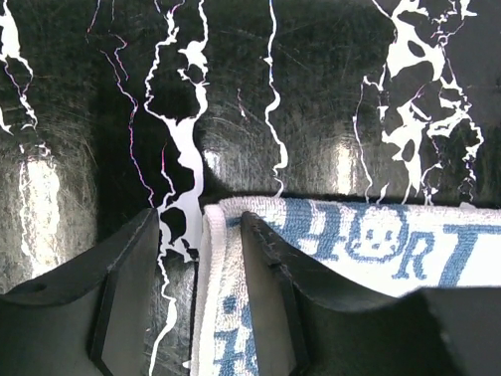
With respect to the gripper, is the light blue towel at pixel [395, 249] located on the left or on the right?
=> Pretty sure it's right.
